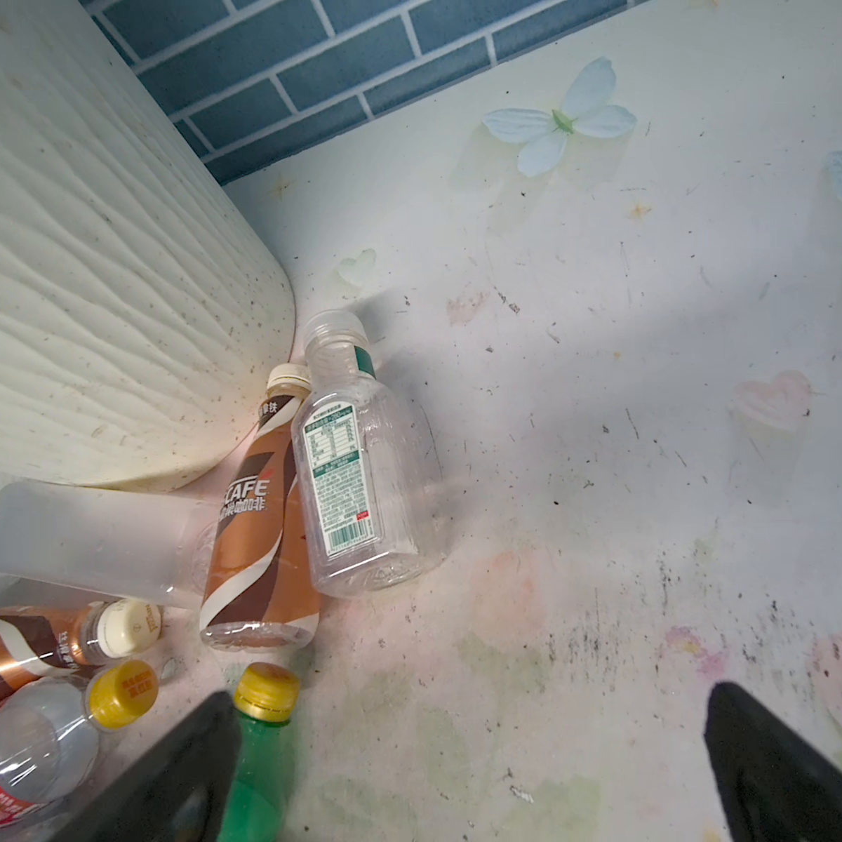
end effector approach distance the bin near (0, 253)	5.7 in
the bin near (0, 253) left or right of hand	left
